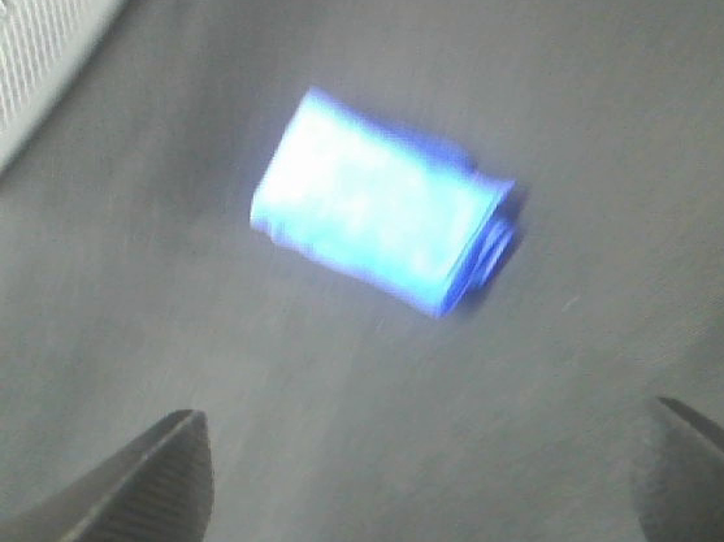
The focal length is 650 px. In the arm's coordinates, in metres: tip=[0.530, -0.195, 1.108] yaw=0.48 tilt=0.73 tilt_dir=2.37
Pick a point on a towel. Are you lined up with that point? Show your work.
Towel: pixel (378, 233)
Going straight down, the gripper lands at: (546, 486)
Error right in the picture ≈ -0.107 m
Error up in the picture ≈ 0.180 m
Picture right, in the arm's axes = (cos(yaw), sin(yaw)) = (cos(0.48), sin(0.48)) = (0.887, 0.462)
Picture up, in the arm's axes = (-sin(yaw), cos(yaw)) = (-0.462, 0.887)
Move = error right × picture right + error up × picture up = -0.107 × (0.887, 0.462) + 0.180 × (-0.462, 0.887) = (-0.178, 0.110) m
Target = tip + move = (0.530, -0.195) + (-0.178, 0.110) = (0.352, -0.085) m
Distance to move = √((-0.178)² + 0.110²) = 0.209 m
Lined up (within 0.02 m)? 0.209 ≥ 0.02, so no
